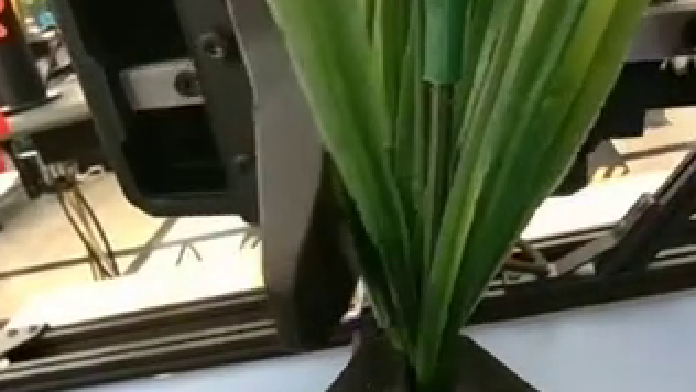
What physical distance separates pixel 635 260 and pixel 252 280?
0.308 metres

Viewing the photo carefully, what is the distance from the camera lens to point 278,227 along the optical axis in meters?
0.101

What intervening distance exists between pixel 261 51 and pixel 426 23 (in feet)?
0.123

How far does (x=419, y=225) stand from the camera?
9.4 cm

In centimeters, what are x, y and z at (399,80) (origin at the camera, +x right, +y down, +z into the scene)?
(0.7, -1.5, 9.2)

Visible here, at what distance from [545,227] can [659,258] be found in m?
0.098

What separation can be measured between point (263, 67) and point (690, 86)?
2.95 inches

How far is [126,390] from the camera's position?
0.518 meters

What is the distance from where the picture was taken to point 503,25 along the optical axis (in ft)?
0.277

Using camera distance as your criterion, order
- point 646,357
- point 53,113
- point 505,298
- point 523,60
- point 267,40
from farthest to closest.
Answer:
1. point 53,113
2. point 505,298
3. point 646,357
4. point 267,40
5. point 523,60

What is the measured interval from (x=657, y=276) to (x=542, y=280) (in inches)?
2.80

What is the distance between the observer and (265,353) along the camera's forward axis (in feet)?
1.677

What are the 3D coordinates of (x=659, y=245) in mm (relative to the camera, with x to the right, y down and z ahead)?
(195, 31, 442)

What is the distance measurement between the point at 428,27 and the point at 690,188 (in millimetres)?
394

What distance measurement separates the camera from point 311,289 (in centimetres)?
9.8

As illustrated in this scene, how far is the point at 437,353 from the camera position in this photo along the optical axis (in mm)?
96

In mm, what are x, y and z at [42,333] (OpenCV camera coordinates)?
(-259, 117, 602)

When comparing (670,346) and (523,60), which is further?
(670,346)

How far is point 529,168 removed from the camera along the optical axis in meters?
0.087

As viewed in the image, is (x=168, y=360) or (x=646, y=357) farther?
(x=168, y=360)

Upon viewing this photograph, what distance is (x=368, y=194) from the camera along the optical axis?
0.304ft

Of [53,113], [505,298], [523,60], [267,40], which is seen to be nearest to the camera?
[523,60]
